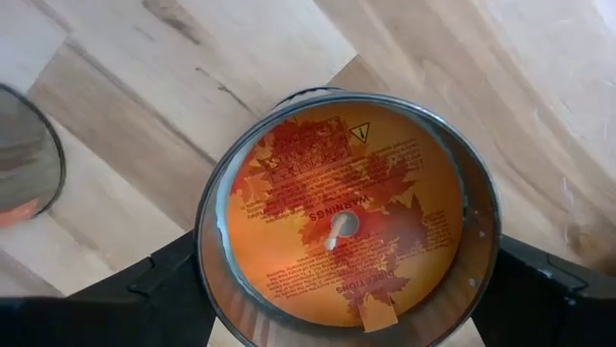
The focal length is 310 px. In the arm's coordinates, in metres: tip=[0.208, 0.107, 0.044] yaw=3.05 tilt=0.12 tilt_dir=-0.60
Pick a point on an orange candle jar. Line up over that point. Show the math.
Orange candle jar: pixel (346, 217)
Spot straight below the gripper: (344, 227)
Gap right in the picture: about 0.001 m
Gap up in the picture: about 0.012 m
Picture right, in the arm's axes = (cos(yaw), sin(yaw)) = (cos(3.05), sin(3.05)) = (-0.996, 0.091)
Picture up, in the arm's axes = (-sin(yaw), cos(yaw)) = (-0.091, -0.996)
Move = gap right * picture right + gap up * picture up = 0.001 * (-0.996, 0.091) + 0.012 * (-0.091, -0.996) = (-0.002, -0.012) m
Goal = tip + move = (0.208, 0.107) + (-0.002, -0.012) = (0.206, 0.095) m
Length of the move = sqrt((-0.002)^2 + (-0.012)^2) = 0.012 m
Lined up before the move (within 0.02 m)? 0.012 < 0.02, so yes
